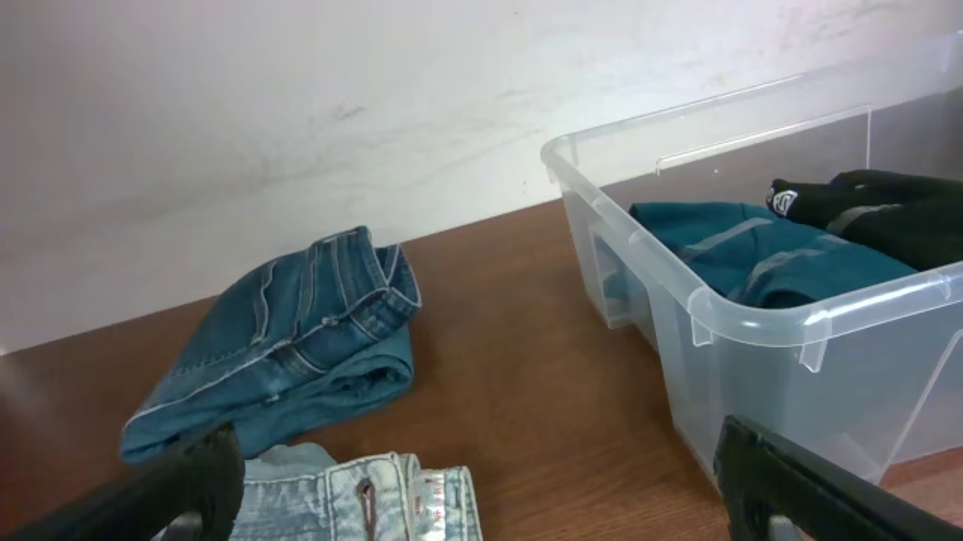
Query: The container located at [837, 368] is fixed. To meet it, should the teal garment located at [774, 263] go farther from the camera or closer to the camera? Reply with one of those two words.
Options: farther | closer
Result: closer
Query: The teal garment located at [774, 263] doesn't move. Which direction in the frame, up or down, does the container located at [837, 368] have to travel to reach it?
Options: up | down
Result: up
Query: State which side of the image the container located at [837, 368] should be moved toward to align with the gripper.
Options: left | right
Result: left
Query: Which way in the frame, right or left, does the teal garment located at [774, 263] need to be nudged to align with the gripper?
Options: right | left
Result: left
